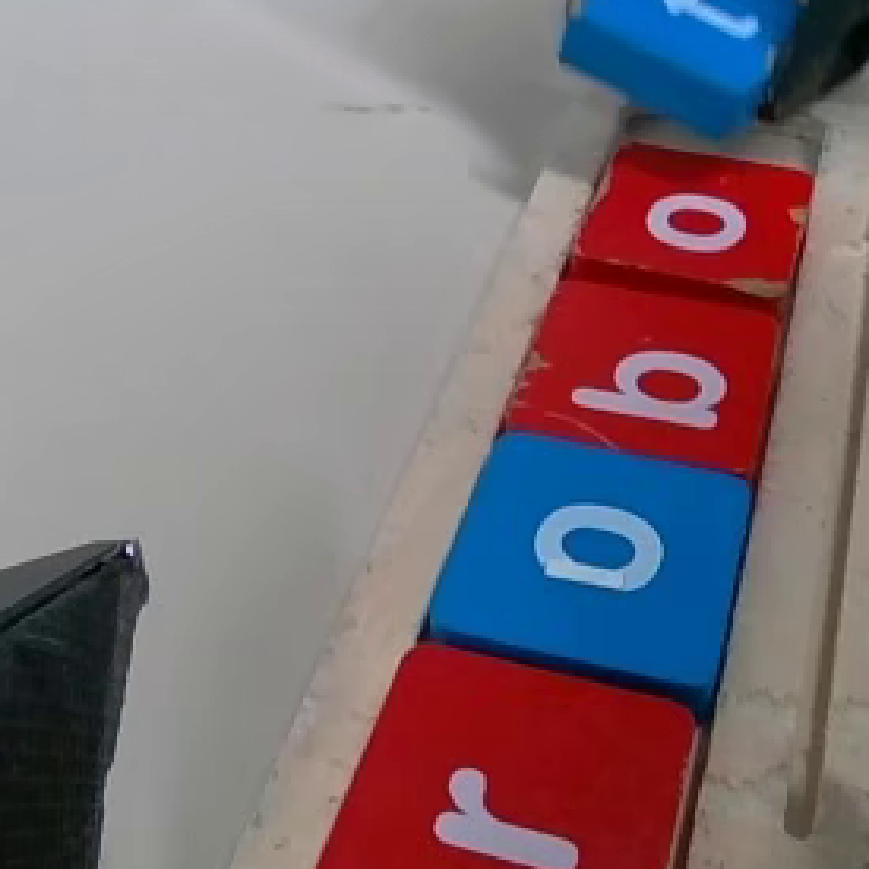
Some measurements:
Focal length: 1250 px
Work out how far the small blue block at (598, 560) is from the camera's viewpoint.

5.4 in

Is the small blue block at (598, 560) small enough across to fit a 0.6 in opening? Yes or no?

no

